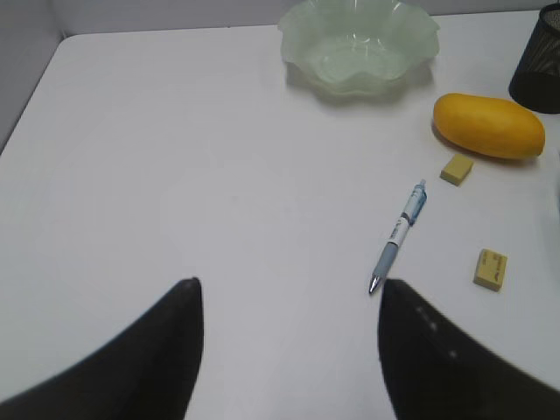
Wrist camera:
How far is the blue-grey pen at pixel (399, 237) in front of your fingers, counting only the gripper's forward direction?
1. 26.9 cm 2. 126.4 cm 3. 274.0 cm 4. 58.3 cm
1
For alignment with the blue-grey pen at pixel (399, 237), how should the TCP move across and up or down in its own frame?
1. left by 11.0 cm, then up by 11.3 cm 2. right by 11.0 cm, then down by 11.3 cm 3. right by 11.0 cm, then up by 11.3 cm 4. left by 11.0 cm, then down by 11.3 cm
2
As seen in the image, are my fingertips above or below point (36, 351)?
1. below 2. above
2
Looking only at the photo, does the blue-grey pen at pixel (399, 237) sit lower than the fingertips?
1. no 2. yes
1
